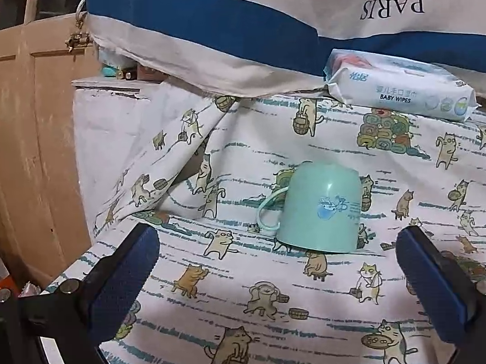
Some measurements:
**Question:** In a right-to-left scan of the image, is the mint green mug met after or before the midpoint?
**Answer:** before

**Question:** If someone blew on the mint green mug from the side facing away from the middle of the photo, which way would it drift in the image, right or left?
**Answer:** left

